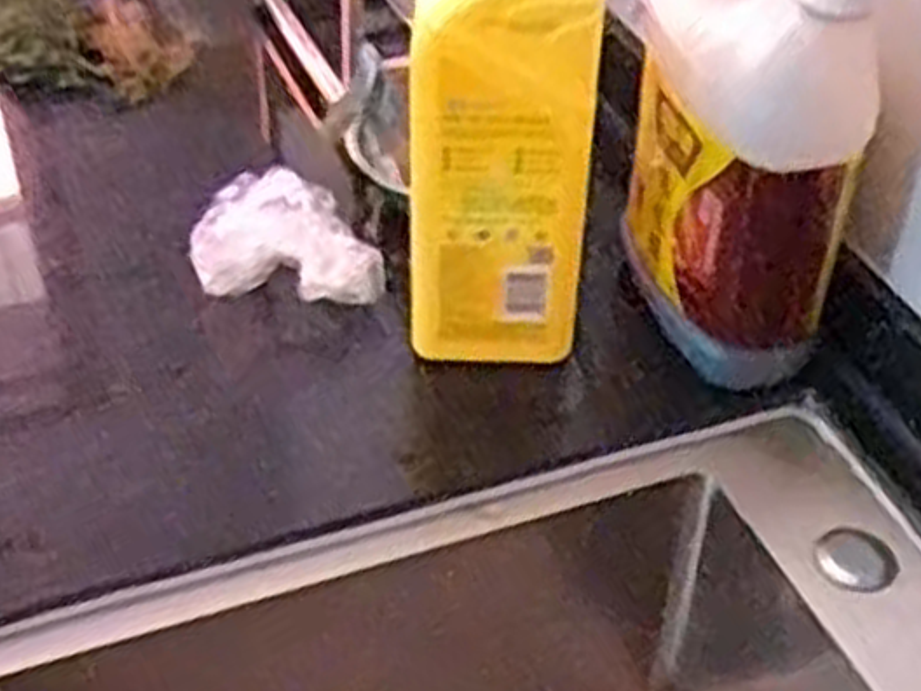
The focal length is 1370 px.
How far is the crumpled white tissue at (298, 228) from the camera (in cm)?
76.0
